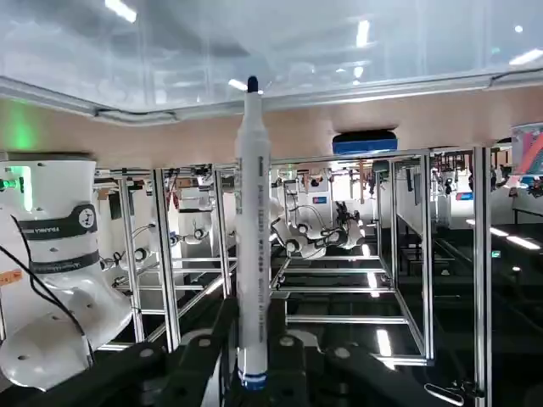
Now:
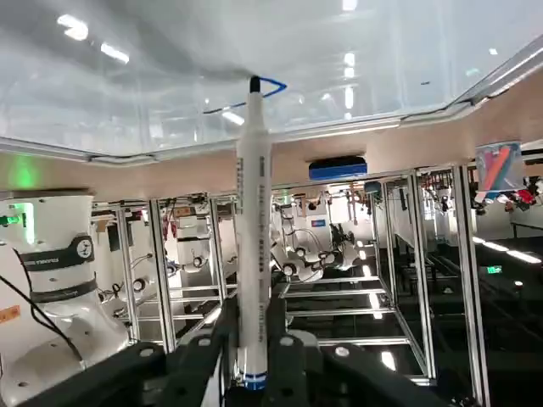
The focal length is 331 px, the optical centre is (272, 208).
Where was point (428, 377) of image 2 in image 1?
[426, 358]
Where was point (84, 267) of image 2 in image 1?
[86, 238]
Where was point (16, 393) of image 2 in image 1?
[16, 366]
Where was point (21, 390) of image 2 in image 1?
[21, 363]
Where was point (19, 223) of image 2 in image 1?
[16, 188]
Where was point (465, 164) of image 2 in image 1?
[489, 146]
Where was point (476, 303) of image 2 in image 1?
[487, 289]
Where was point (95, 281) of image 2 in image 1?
[97, 252]
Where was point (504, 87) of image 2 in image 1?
out of view
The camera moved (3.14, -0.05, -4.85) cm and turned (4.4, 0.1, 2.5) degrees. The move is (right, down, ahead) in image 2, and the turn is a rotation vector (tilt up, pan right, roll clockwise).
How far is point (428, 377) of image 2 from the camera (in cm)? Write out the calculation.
Match in image 1: (426, 358)
Lens distortion: small
Corrected for the turn = (426, 358) rotated by (-4.4, -0.1, -2.5) degrees = (438, 382)
Disparity in x = 438 - 428 = 10 px
Pixels from centre = 438 - 272 = 166 px
Depth = (focal length · move right - pixels from centre · move ahead) / disparity = (331 · 3.14 - 166 · (-4.85)) / 10 = (1039.34 - (-805.1)) / 10 = 1844.44 / 10 = 184.4 cm
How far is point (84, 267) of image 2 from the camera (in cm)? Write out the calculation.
Match in image 1: (86, 238)
Lens distortion: small
Corrected for the turn = (86, 238) rotated by (-4.4, -0.1, -2.5) degrees = (85, 272)
Disparity in y = 272 - 267 = 5 px, too small to triangulate
Depth by eye ≈ 66.9 cm
